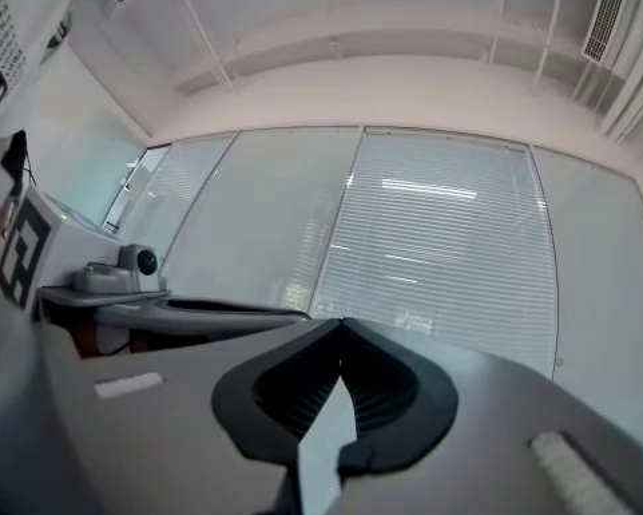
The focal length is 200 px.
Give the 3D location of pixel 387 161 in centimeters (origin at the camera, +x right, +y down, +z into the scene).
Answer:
(34.7, -50.7, 95.2)

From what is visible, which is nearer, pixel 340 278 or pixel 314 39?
pixel 340 278

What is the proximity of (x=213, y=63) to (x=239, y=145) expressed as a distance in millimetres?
1460

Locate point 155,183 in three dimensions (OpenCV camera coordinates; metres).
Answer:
(-1.591, -0.624, 1.555)

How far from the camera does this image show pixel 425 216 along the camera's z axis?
0.821m

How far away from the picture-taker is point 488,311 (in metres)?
0.645

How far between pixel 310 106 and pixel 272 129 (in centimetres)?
34.3

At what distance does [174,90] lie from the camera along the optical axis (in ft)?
6.462

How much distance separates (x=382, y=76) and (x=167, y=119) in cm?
284.0

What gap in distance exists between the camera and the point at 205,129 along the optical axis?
1583mm

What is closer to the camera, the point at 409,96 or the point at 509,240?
the point at 509,240

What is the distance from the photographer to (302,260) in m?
0.936

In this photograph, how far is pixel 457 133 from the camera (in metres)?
0.863

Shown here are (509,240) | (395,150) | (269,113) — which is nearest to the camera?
(509,240)

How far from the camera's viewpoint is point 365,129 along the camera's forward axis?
1.049m

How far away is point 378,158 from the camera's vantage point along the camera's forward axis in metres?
0.969

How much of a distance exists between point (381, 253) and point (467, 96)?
129.3 centimetres

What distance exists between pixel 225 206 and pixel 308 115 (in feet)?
2.812

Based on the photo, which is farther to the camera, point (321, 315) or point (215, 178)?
point (215, 178)

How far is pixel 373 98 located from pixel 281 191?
944 mm

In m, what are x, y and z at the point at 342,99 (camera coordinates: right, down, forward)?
(0.138, -1.138, 1.181)

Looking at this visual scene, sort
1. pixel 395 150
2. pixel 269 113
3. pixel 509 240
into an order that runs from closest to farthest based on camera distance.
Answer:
1. pixel 509 240
2. pixel 395 150
3. pixel 269 113

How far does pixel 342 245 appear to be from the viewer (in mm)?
897
